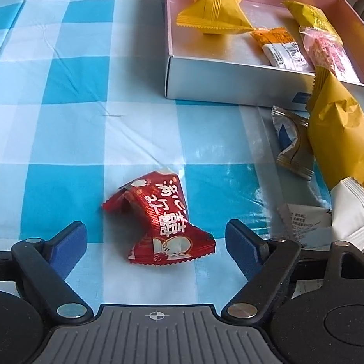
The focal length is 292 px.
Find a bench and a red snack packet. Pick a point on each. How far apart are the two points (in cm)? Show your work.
Bench: at (40, 104), depth ~ 22.0 cm
Red snack packet: at (161, 221), depth ~ 14.7 cm
Gap in the image plane ~ 12.3 cm
Depth gap = 22.0 - 14.7 = 7.3 cm
Distance = sqrt(gap in the image plane**2 + depth gap**2) = sqrt(12.3**2 + 7.3**2) = 14.3 cm
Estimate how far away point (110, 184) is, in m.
0.192
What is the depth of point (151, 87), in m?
0.239
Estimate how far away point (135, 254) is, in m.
0.159
